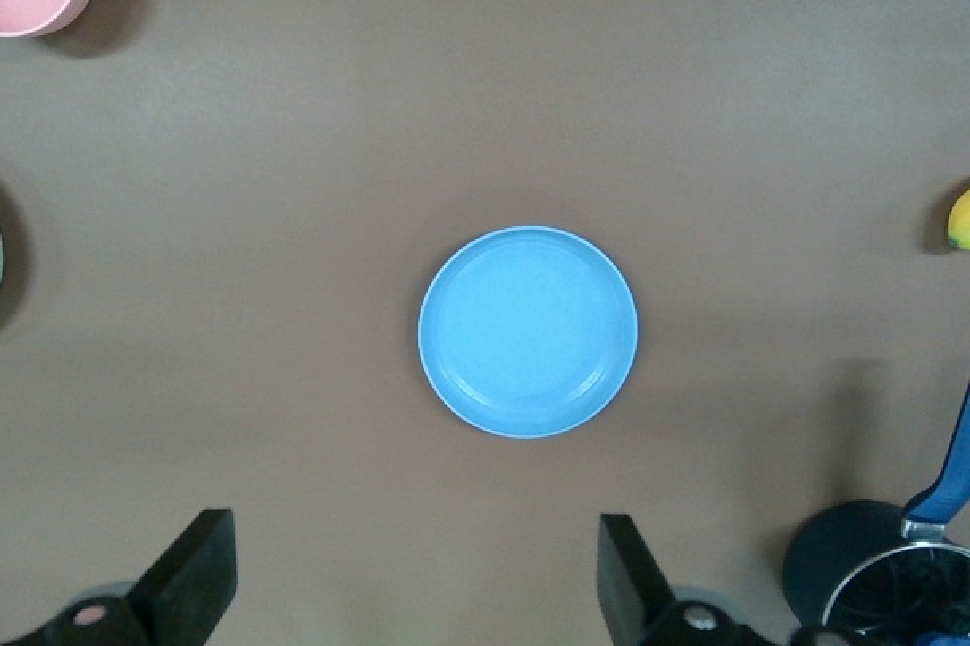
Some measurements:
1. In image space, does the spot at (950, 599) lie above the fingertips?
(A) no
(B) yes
(A) no
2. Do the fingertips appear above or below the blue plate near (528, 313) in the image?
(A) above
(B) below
(B) below
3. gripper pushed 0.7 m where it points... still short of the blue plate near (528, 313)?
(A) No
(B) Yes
(A) No
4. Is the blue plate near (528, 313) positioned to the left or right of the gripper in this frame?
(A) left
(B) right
(B) right
